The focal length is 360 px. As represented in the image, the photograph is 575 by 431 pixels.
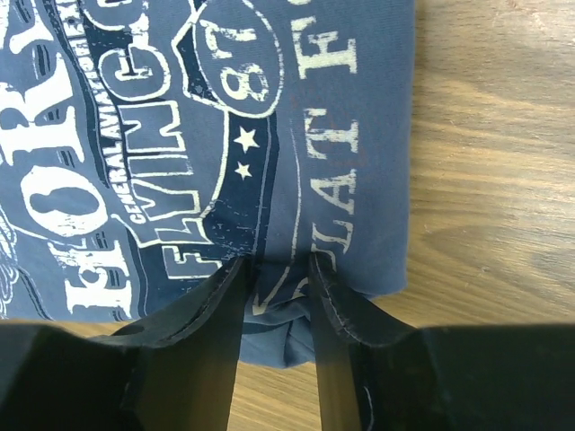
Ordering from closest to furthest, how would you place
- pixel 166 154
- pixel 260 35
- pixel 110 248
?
pixel 260 35 < pixel 166 154 < pixel 110 248

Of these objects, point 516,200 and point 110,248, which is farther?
point 110,248

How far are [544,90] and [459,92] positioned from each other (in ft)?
0.073

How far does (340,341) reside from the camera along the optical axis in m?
0.063

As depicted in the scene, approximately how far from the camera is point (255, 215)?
0.432 ft

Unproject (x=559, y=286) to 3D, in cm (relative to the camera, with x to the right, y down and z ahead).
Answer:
(9.2, 2.3, 12.0)

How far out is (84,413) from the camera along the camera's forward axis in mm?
39

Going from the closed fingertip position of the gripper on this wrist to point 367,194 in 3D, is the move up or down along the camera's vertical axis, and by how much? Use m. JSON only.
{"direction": "up", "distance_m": 0.027}

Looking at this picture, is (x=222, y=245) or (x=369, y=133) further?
(x=222, y=245)

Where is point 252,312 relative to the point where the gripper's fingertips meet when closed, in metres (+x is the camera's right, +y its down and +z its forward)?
(-0.010, 0.020, 0.000)

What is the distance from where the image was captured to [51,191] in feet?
0.480

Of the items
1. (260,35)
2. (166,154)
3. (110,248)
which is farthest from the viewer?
(110,248)

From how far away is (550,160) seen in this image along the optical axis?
10.7 centimetres

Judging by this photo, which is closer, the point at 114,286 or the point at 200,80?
the point at 200,80

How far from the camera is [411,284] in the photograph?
0.460 ft

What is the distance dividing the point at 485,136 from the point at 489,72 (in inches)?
0.75

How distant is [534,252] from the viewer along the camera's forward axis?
0.118m

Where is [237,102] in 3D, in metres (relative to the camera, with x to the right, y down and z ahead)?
(-0.017, -0.038, 0.116)

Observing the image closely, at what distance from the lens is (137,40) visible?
115 millimetres

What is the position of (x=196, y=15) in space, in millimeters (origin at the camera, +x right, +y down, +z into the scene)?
(-28, -62, 108)

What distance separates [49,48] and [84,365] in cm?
12.8

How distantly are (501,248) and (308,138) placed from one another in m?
0.077

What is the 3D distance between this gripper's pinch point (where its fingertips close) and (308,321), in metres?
0.028

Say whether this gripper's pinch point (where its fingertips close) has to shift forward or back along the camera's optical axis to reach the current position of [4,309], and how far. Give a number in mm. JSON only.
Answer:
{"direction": "forward", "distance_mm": 34}

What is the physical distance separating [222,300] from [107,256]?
87mm

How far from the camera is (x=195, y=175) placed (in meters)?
0.130

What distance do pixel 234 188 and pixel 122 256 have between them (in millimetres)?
65
